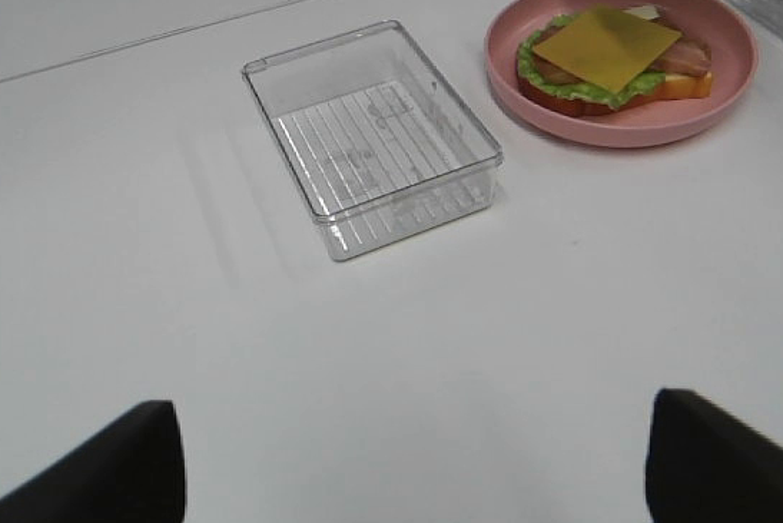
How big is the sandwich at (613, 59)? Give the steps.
Physical span ≈ 15.3 cm
Edge pixels: (517, 76), (704, 43)
Span in the image = sqrt((704 - 517)^2 + (76 - 43)^2) = 190 px
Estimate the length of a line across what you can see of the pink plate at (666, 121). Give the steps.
Physical span ≈ 20.5 cm
Edge pixels: (485, 61), (756, 61)
Span in the image = 756 - 485 = 271 px
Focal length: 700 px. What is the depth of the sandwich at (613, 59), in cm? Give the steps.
Distance = focal length * physical span / span in the image = 700 * 15.3 / 190 = 56.4 cm
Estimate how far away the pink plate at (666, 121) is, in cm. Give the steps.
Distance = focal length * physical span / span in the image = 700 * 20.5 / 271 = 53.0 cm
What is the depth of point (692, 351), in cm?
41.4
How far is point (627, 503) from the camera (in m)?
0.36
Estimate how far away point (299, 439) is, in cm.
39.3
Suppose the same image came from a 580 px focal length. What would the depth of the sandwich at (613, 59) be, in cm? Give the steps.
Distance = focal length * physical span / span in the image = 580 * 15.3 / 190 = 46.7 cm
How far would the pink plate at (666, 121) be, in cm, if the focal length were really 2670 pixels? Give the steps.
Distance = focal length * physical span / span in the image = 2670 * 20.5 / 271 = 202.0 cm
